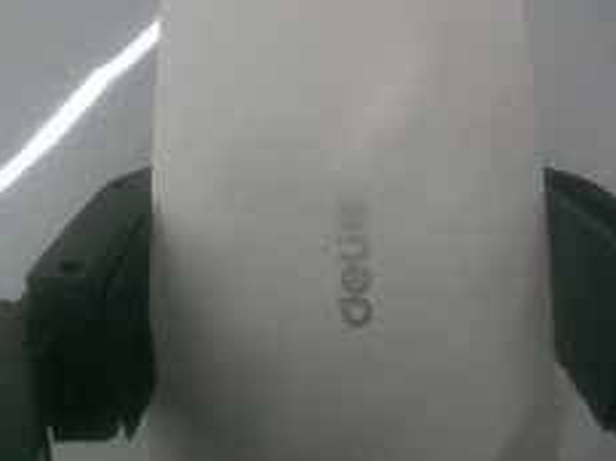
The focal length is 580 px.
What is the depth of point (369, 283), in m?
0.082
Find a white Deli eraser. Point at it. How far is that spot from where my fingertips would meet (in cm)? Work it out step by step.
Where the fingertips would meet: pixel (337, 209), depth ≈ 11.4 cm
White Deli eraser: pixel (353, 299), depth ≈ 8.2 cm
Ahead = object depth - fingertip depth = 8.2 - 11.4 = -3.2 cm
Right of the fingertips ≈ 0.0 cm
Down from the fingertips ≈ 1.1 cm
Distance = √(ahead² + right² + down²) = √((-3.2)² + 0.0² + 1.1²) = 3.4 cm
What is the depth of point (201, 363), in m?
0.081
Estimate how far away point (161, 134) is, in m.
0.088
